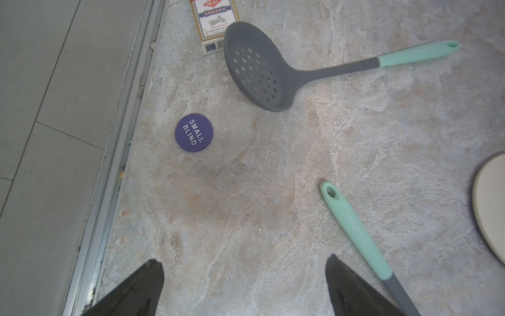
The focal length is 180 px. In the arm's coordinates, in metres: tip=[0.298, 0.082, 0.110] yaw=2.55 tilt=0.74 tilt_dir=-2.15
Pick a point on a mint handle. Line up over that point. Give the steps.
Mint handle: at (342, 211)
Going straight down, the gripper lands at: (246, 241)
Offset right in the picture ≈ 0.101 m
Offset up in the picture ≈ 0.028 m
Picture right, in the arm's axes = (cos(yaw), sin(yaw)) = (cos(2.55), sin(2.55)) = (-0.830, 0.558)
Picture up, in the arm's axes = (-sin(yaw), cos(yaw)) = (-0.558, -0.830)
Move = offset right × picture right + offset up × picture up = 0.101 × (-0.830, 0.558) + 0.028 × (-0.558, -0.830) = (-0.099, 0.033) m
Goal = tip + move = (0.298, 0.082) + (-0.099, 0.033) = (0.199, 0.115) m
Length of the move = √((-0.099)² + 0.033²) = 0.104 m
Lined up before the move (within 0.02 m)? 0.104 ≥ 0.02, so no
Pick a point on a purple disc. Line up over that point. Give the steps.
Purple disc: at (193, 128)
Going straight down, the gripper lands at: (246, 241)
Offset right in the picture ≈ -0.065 m
Offset up in the picture ≈ 0.123 m
Picture right, in the arm's axes = (cos(yaw), sin(yaw)) = (cos(2.55), sin(2.55)) = (-0.830, 0.558)
Picture up, in the arm's axes = (-sin(yaw), cos(yaw)) = (-0.558, -0.830)
Move = offset right × picture right + offset up × picture up = -0.065 × (-0.830, 0.558) + 0.123 × (-0.558, -0.830) = (-0.015, -0.138) m
Goal = tip + move = (0.298, 0.082) + (-0.015, -0.138) = (0.283, -0.056) m
Length of the move = √((-0.015)² + (-0.138)²) = 0.139 m
Lined up before the move (within 0.02 m)? 0.139 ≥ 0.02, so no
